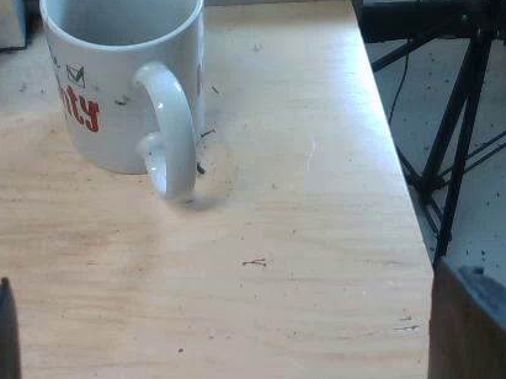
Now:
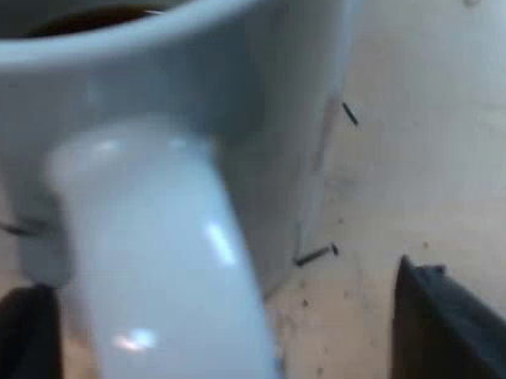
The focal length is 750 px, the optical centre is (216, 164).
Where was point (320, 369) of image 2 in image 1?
[212, 163]
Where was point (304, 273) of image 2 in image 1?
[203, 139]
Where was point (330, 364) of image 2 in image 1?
[215, 163]
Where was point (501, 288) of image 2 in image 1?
[273, 134]
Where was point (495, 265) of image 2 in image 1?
[270, 128]
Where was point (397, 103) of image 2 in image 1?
[232, 82]
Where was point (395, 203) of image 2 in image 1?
[234, 114]
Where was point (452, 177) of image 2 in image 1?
[254, 104]
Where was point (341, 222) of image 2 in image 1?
[215, 122]
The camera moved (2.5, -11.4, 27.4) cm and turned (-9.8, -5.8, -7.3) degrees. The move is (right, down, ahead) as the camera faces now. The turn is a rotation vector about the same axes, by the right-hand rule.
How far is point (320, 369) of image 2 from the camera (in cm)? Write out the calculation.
In image 1: (212, 163)
Lens distortion: small
Without the rotation = (212, 163) rotated by (9.8, 5.8, 7.3) degrees = (297, 38)
Disparity in y = 38 - 369 = -331 px
Pixels from centre = 38 - 164 = -126 px
Depth = (focal length * move down - pixels from centre * move ahead) / disparity = (750 * (-11.4) - (-126) * 27.4) / (-331) = (-8550 - (-3452.4)) / (-331) = -5097.6 / (-331) = 15.4 cm
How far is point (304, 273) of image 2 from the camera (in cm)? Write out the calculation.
In image 1: (203, 139)
Lens distortion: small
Without the rotation = (203, 139) rotated by (9.8, 5.8, 7.3) degrees = (291, 12)
Disparity in y = 12 - 273 = -261 px
Pixels from centre = 12 - 164 = -152 px
Depth = (focal length * move down - pixels from centre * move ahead) / disparity = (750 * (-11.4) - (-152) * 27.4) / (-261) = (-8550 - (-4164.8)) / (-261) = -4385.2 / (-261) = 16.8 cm
